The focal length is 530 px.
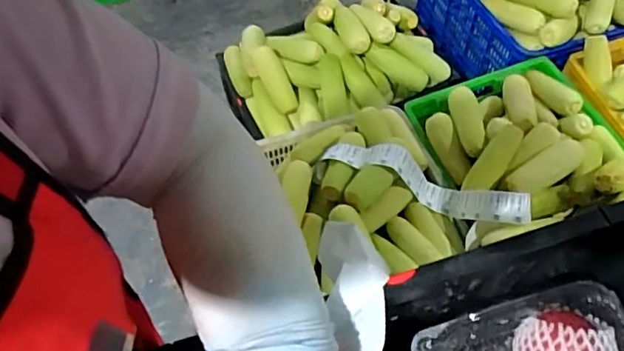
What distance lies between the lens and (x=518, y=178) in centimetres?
113.1

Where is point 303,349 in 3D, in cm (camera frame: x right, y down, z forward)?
(-0.5, 10.1, 30.5)

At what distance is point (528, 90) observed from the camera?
1.30 metres

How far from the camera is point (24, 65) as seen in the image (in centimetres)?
24.2

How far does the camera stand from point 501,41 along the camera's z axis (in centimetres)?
147.6

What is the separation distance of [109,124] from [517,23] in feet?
4.55

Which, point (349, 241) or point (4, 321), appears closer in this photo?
point (4, 321)

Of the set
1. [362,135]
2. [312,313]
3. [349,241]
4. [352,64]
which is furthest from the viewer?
[352,64]

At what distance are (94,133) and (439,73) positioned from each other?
1301 mm

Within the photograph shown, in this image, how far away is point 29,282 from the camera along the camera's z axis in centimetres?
23.5

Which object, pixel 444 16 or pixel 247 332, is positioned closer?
pixel 247 332

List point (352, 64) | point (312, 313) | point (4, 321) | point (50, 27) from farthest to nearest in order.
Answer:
1. point (352, 64)
2. point (312, 313)
3. point (50, 27)
4. point (4, 321)

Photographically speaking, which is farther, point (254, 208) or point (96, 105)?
point (254, 208)

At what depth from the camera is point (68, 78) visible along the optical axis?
0.840 ft

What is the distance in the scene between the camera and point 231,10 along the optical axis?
6.351 ft

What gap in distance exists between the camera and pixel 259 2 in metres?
1.92

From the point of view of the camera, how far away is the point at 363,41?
55.45 inches

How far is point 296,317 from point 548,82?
3.993 feet

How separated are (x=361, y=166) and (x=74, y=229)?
880mm

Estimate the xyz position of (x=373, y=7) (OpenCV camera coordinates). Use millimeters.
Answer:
(174, -471, 1478)

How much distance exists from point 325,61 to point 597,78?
0.70 m

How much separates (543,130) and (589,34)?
0.40 meters

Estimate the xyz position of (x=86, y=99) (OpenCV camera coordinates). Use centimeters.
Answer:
(-11.5, -3.9, 26.9)
